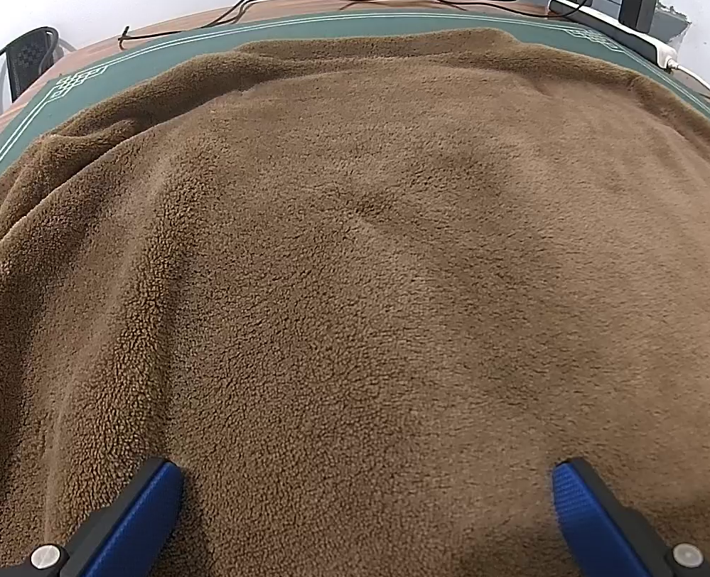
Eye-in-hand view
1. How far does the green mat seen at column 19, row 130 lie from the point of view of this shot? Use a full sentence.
The depth of the green mat seen at column 19, row 130 is 31.4 cm.
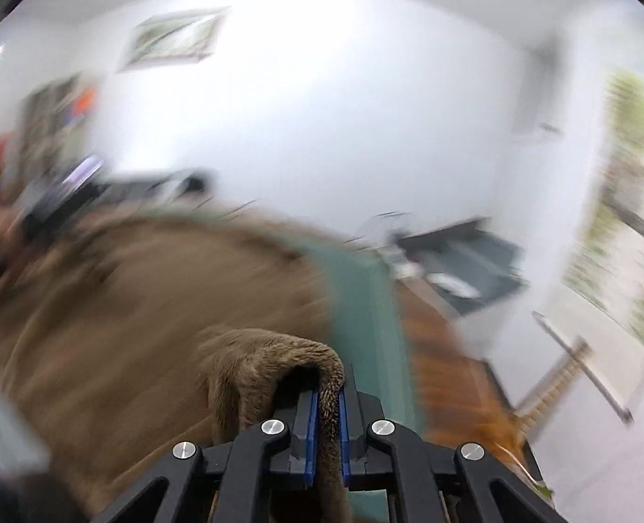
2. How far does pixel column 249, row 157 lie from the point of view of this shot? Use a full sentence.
The depth of pixel column 249, row 157 is 227.2 cm.
